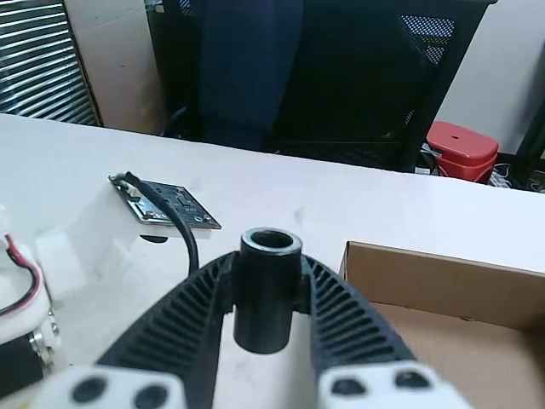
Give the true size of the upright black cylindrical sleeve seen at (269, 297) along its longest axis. 4.4 cm or so.
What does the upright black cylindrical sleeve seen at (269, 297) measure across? Maybe 2.3 cm.
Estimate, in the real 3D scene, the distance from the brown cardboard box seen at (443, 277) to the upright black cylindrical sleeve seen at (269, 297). Somewhere around 17.7 cm.
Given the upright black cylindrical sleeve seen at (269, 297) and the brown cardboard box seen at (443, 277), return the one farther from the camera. The brown cardboard box is further.
